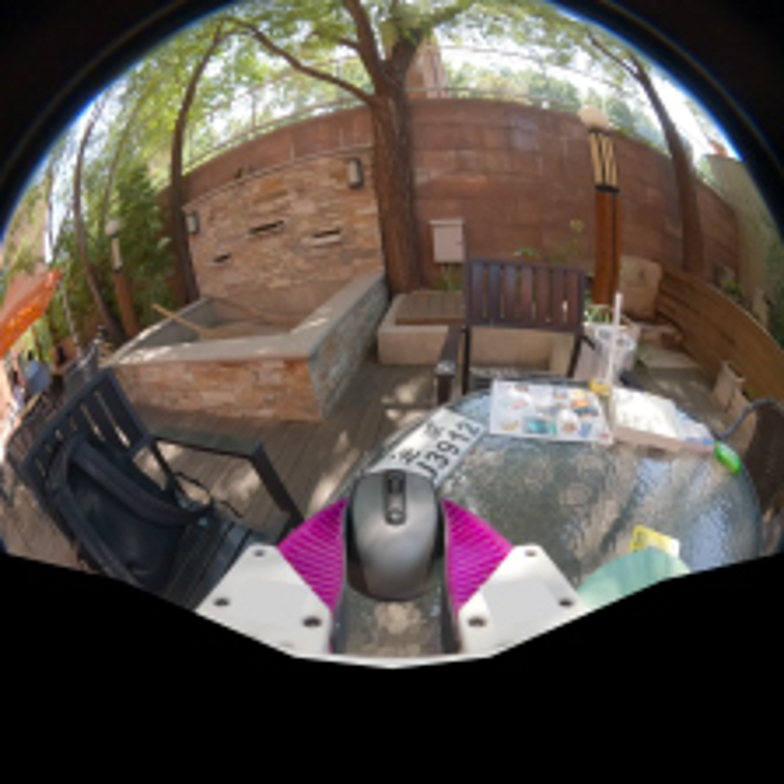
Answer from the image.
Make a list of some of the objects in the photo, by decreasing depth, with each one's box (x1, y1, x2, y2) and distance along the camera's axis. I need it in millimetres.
white box: [430, 220, 466, 262]; 2815 mm
brown wooden chair: [434, 259, 592, 406]; 1056 mm
sticker sheet: [490, 382, 612, 444]; 480 mm
clear cup with straw: [588, 294, 630, 396]; 476 mm

